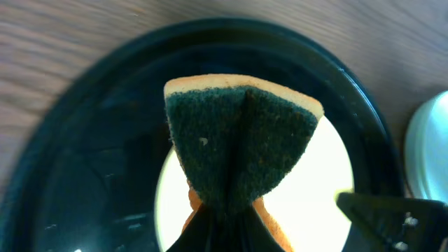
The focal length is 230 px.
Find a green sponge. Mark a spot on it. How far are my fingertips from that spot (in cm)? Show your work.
Where the fingertips would meet: pixel (223, 206), depth: about 9.5 cm
Green sponge: pixel (243, 121), depth: about 7.5 cm
Ahead = object depth - fingertip depth = 7.5 - 9.5 = -2.0 cm
Right of the fingertips: about 0.7 cm
Down from the fingertips: about -3.5 cm
Total distance = sqrt(ahead^2 + right^2 + down^2) = sqrt((-2.0)^2 + 0.7^2 + (-3.5)^2) = 4.1 cm
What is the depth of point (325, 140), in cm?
24.4
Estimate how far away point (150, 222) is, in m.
0.181
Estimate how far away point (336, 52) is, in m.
0.265
